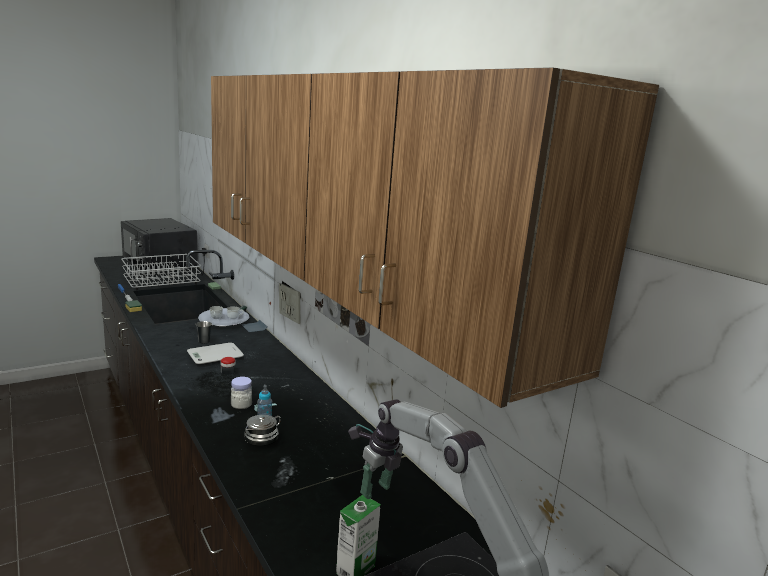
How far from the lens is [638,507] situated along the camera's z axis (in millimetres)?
1218

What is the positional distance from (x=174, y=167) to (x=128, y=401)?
1.704 meters

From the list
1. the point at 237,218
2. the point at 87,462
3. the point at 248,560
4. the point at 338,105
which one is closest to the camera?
the point at 338,105

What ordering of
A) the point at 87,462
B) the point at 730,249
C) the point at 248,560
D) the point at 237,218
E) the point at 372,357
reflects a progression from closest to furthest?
the point at 730,249, the point at 248,560, the point at 372,357, the point at 237,218, the point at 87,462

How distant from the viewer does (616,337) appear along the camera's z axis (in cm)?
122.2

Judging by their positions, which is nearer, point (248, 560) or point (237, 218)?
point (248, 560)

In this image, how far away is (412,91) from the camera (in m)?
1.248

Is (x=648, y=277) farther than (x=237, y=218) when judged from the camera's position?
No

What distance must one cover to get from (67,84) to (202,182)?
104.5cm

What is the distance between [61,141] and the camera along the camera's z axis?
145.42 inches

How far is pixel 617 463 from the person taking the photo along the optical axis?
4.106 ft

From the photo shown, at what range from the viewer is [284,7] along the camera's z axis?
243.0 cm

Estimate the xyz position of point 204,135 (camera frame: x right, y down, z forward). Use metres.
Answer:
(-1.131, -0.961, 3.566)

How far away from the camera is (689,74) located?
1043mm

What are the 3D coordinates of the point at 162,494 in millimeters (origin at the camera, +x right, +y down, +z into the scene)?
(-1094, 1020, 2796)

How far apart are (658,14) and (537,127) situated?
0.377 m

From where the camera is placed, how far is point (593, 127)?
1.019 meters

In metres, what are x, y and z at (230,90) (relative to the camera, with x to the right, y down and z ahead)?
(-0.601, -0.773, 2.214)

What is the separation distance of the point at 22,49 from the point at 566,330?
12.387 feet

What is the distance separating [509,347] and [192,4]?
3381 millimetres

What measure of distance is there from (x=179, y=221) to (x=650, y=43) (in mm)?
3763

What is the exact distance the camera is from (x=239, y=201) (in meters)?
2.254

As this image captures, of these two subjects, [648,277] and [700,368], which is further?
[648,277]
